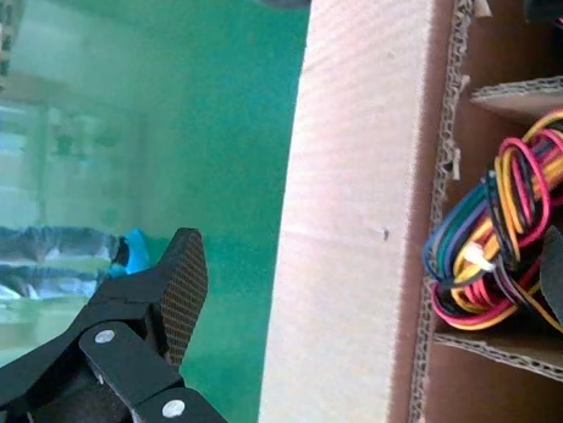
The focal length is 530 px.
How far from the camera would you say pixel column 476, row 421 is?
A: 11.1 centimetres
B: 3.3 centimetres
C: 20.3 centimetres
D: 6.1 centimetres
C

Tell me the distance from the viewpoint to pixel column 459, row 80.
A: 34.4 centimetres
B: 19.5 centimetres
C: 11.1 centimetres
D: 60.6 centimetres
B

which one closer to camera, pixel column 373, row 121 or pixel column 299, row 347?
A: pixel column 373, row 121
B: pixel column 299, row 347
A

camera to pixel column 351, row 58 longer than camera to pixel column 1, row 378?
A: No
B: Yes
B

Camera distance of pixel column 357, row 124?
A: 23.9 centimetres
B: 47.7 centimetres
A

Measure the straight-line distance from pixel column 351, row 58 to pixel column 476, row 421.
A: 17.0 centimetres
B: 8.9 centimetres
A

